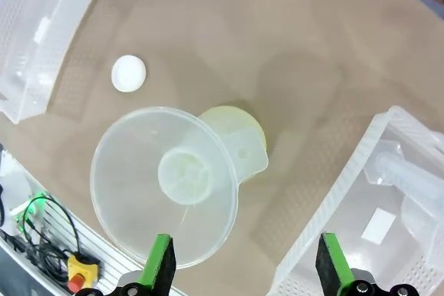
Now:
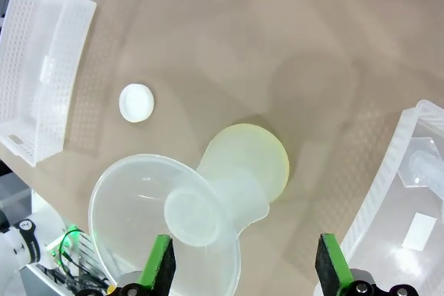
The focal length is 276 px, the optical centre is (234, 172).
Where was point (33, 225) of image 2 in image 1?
[0, 188]
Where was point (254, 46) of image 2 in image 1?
[249, 38]
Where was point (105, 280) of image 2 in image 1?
[65, 251]
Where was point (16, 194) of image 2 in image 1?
out of view
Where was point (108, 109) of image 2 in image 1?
[99, 77]
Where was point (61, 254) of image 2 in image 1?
[25, 221]
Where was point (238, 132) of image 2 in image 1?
[223, 113]
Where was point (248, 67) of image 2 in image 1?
[241, 55]
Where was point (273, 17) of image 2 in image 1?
[271, 15]
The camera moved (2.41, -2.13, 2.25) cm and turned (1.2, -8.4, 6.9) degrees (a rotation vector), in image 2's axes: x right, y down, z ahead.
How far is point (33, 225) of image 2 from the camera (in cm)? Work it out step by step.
Same point in image 1: (0, 188)
Lens distortion: too large to triangulate
Estimated depth ≈ 59.0 cm
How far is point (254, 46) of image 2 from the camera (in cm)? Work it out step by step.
Same point in image 1: (249, 38)
Lens distortion: too large to triangulate
Estimated depth ≈ 30.5 cm
